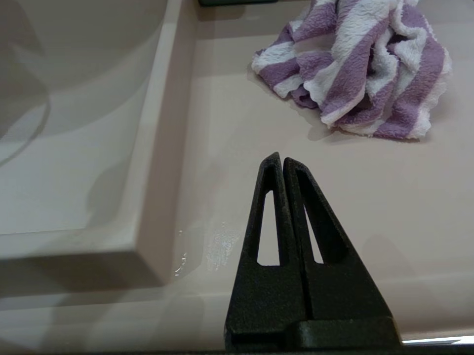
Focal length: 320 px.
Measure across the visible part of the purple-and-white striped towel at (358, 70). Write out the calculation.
Actual size ≈ 17.1 cm
Edges: (253, 70), (451, 70)
Apparent size = 451 - 253 = 198 px
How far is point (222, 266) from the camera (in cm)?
21.8
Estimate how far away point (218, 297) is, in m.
0.206
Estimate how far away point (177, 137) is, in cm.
27.2
